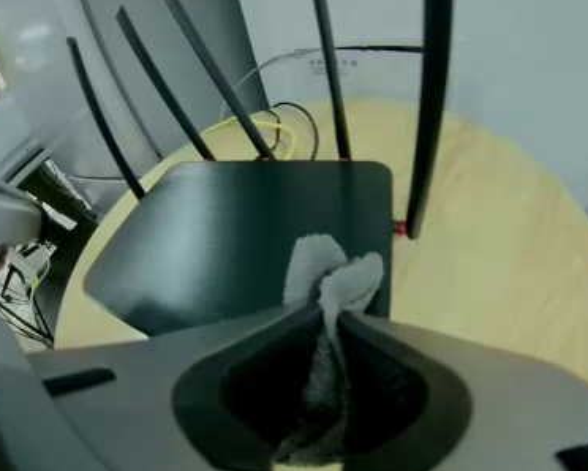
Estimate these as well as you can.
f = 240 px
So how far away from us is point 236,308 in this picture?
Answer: roughly 14.5 cm
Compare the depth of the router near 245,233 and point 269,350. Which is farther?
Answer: the router near 245,233
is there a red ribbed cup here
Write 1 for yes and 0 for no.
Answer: 0
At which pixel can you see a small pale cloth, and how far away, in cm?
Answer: 332,264, 13.3 cm
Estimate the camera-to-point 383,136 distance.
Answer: roughly 28.8 cm
